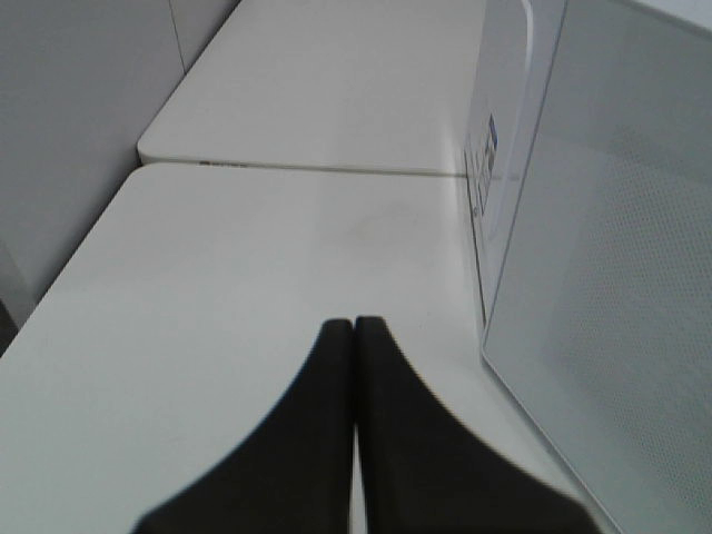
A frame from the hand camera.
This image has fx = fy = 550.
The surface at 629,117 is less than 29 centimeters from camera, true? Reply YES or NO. YES
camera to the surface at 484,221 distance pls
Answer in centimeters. 40.8 centimeters
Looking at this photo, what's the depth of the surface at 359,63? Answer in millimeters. 763 millimeters
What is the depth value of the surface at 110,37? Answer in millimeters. 520 millimeters
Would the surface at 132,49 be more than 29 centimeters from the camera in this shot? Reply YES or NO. YES
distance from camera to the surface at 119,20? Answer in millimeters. 535 millimeters
